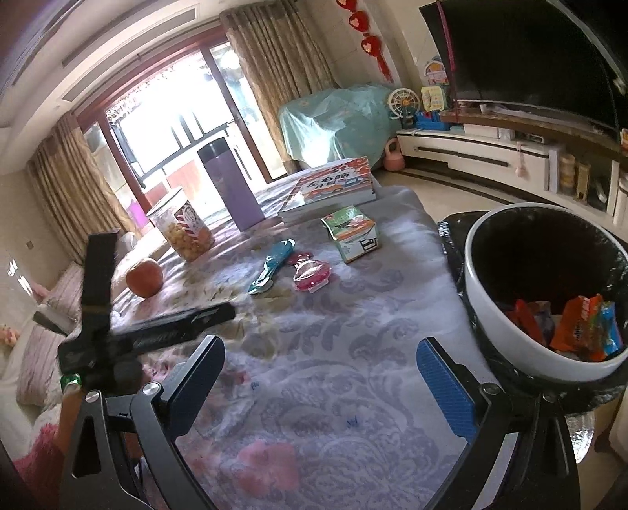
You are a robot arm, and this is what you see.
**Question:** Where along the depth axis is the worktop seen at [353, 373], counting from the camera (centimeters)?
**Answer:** Roughly 16.3 cm

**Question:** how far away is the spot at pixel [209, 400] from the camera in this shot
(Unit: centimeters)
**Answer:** Roughly 18.5 cm

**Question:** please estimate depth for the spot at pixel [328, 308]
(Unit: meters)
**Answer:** Roughly 0.221 m

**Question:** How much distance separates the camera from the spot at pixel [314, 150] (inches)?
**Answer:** Roughly 69.0 in

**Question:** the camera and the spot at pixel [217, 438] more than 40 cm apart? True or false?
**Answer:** False

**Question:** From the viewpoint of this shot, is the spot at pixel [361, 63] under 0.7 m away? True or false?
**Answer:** False

